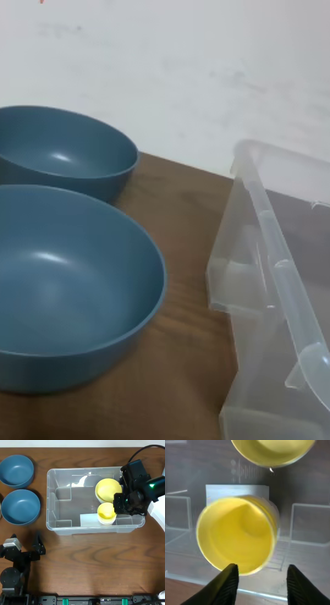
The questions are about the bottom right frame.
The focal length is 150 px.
<question>If the end effector should aim straight at the bowl at (271,451), what in-plane move is needed? (Unit: m)</question>
<answer>right 0.015, up 0.075</answer>
<question>Along the gripper's pointing direction, how far is the fingertip plane from the bowl at (271,451)? (Unit: m)</question>
<answer>0.180</answer>
